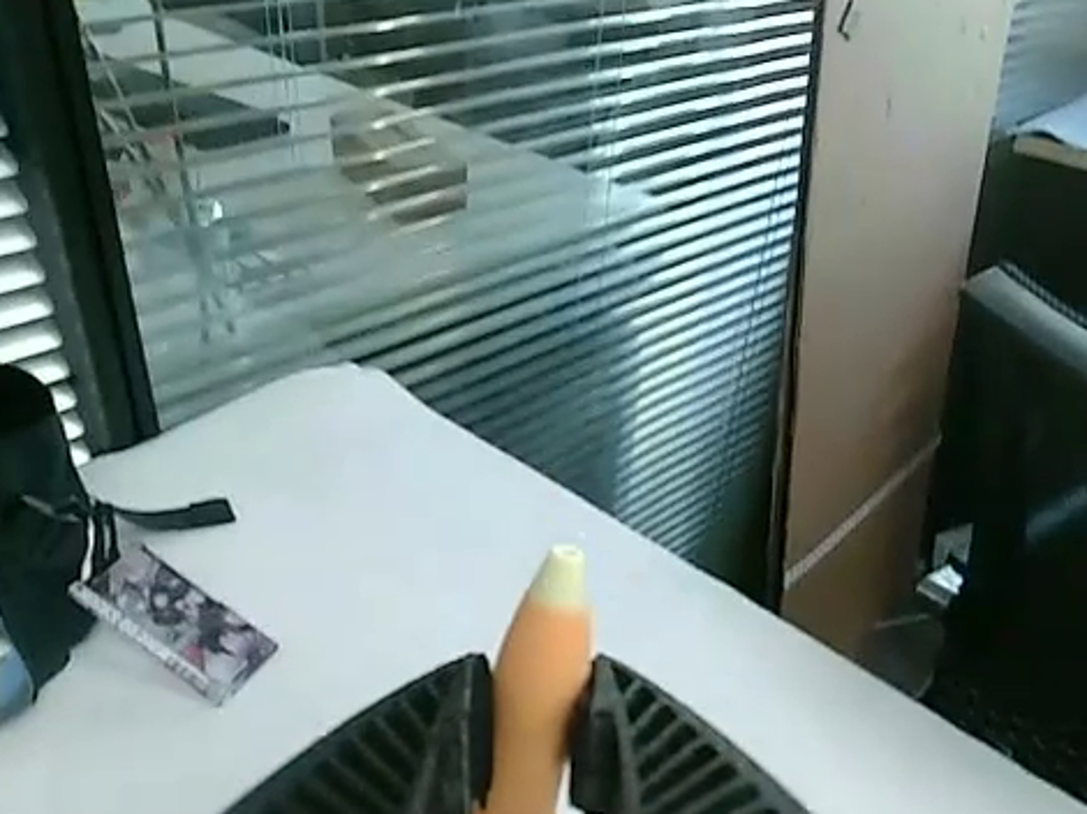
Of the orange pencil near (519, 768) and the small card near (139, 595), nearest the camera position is the orange pencil.
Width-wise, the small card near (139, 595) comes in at 4.2 cm.
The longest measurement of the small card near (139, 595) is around 9.6 cm.
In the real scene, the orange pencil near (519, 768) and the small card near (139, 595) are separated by 47.2 cm, point to point.
